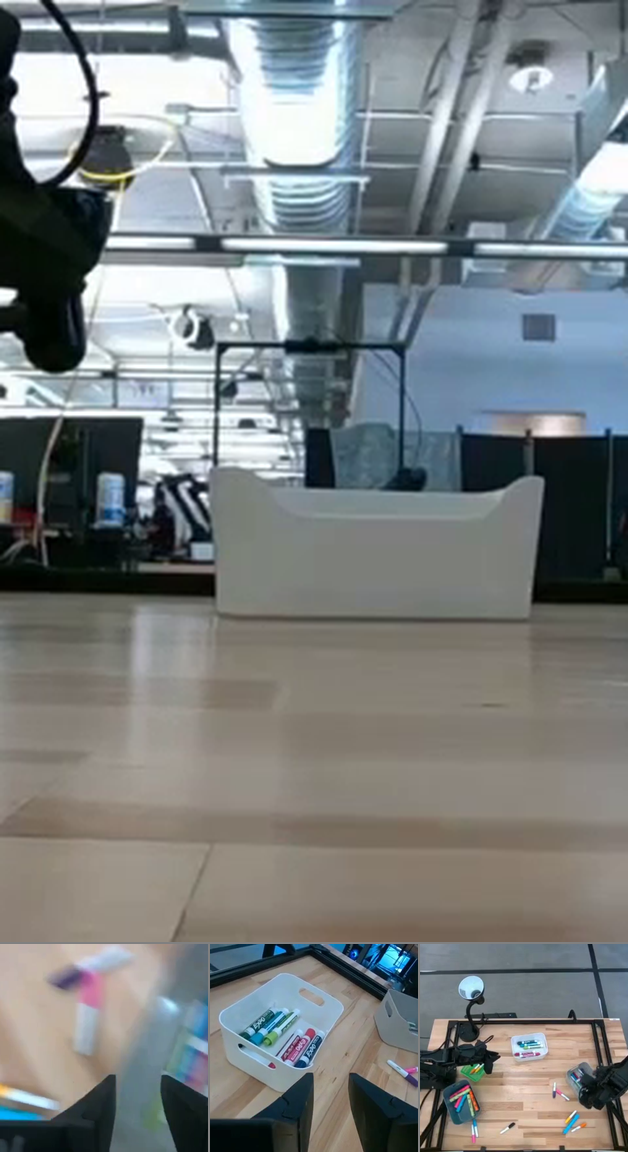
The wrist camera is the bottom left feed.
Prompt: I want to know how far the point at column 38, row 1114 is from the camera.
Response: The camera is 8.3 inches from the point at column 38, row 1114.

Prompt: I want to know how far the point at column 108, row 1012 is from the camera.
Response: The camera is 8.1 inches from the point at column 108, row 1012.

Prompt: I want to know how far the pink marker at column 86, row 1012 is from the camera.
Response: The camera is 8.3 inches from the pink marker at column 86, row 1012.

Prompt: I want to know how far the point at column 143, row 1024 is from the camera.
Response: The camera is 7.8 inches from the point at column 143, row 1024.

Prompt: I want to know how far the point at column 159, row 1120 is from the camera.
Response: The camera is 7.4 inches from the point at column 159, row 1120.

